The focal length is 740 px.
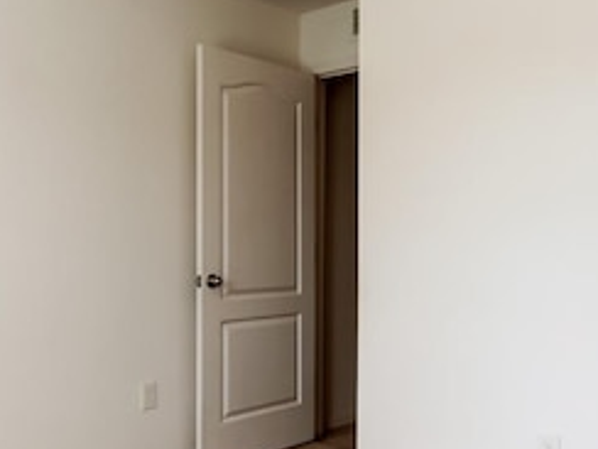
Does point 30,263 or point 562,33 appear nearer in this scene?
point 562,33

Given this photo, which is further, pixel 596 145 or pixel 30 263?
pixel 30 263

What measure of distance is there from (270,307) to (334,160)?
117 cm

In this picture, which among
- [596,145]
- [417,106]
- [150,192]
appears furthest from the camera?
[150,192]

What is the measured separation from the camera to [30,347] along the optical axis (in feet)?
9.97

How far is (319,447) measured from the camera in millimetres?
4011

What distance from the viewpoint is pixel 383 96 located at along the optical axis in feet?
9.75

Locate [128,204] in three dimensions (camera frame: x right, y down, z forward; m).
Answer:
(-0.78, -0.09, 3.41)

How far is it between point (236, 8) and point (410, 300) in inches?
76.7

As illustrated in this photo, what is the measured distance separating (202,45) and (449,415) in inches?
81.7

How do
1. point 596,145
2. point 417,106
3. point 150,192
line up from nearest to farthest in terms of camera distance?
1. point 596,145
2. point 417,106
3. point 150,192

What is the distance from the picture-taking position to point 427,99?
2824 millimetres

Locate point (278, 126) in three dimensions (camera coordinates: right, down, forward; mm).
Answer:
(-105, -521, 3900)

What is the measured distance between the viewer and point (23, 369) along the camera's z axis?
119 inches

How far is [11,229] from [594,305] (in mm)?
2206

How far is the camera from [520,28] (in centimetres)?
255

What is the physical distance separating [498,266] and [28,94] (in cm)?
199

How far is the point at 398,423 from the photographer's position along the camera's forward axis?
114 inches

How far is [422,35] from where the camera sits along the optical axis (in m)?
2.84

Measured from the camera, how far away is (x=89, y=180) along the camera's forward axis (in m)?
3.25

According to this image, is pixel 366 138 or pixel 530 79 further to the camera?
pixel 366 138

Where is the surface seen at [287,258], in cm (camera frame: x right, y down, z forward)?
(-5, 18, 397)

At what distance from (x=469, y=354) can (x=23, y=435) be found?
181 cm
